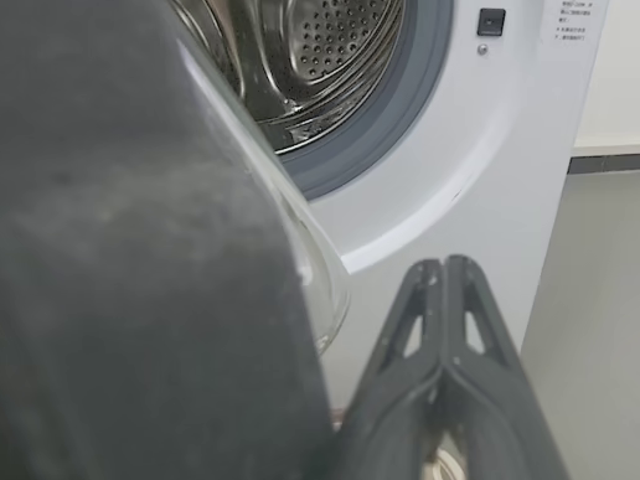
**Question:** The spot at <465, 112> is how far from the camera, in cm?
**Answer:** 53.0 cm.

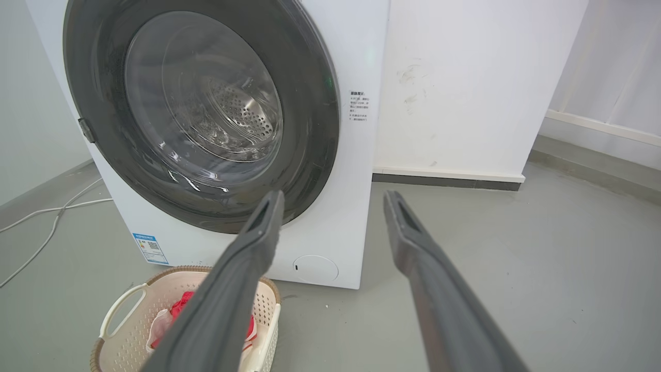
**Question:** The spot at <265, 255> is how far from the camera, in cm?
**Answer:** 9.1 cm.

